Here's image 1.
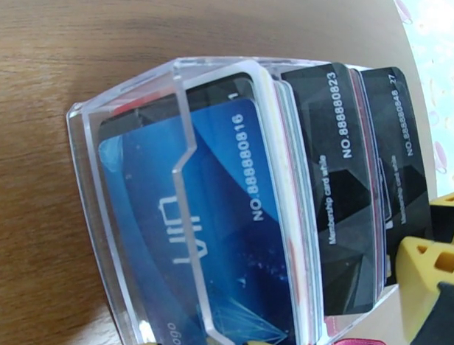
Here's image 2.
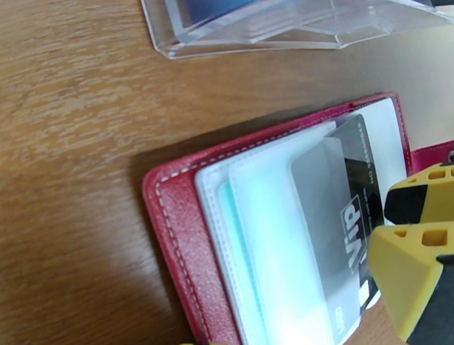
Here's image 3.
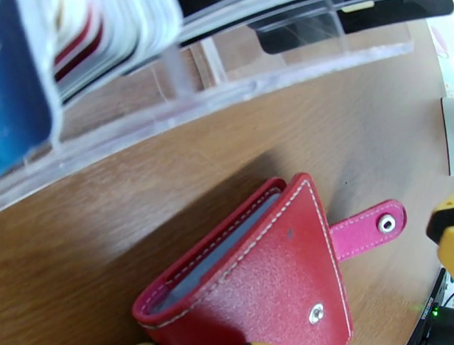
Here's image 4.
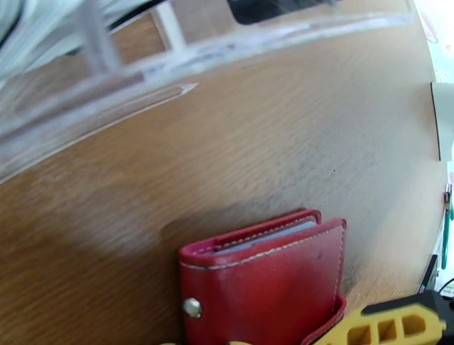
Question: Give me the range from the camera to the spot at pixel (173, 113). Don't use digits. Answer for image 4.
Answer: nine centimetres

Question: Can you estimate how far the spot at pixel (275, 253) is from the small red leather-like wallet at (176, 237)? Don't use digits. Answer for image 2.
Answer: three centimetres

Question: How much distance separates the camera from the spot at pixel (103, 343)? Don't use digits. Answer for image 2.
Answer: seven centimetres

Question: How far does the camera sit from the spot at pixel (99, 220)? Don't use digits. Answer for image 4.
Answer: seven centimetres

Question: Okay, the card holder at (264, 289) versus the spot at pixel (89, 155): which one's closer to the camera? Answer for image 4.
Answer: the spot at pixel (89, 155)

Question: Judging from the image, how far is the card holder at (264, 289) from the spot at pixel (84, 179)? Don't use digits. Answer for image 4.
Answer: six centimetres

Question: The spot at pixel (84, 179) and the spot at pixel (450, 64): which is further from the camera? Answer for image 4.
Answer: the spot at pixel (450, 64)

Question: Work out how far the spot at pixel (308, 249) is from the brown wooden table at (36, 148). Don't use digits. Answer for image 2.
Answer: nine centimetres

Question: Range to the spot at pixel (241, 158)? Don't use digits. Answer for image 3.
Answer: eleven centimetres

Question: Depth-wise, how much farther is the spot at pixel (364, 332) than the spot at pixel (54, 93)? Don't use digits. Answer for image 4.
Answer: four centimetres

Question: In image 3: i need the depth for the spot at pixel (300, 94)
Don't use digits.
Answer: thirteen centimetres

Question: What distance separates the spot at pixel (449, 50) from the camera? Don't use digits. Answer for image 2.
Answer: twenty-nine centimetres

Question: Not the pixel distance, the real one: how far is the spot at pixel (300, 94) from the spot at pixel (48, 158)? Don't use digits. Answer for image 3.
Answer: ten centimetres

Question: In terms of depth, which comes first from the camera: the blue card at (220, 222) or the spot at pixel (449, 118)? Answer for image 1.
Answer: the blue card at (220, 222)

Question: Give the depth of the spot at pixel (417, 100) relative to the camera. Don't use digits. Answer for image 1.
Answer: forty-three centimetres

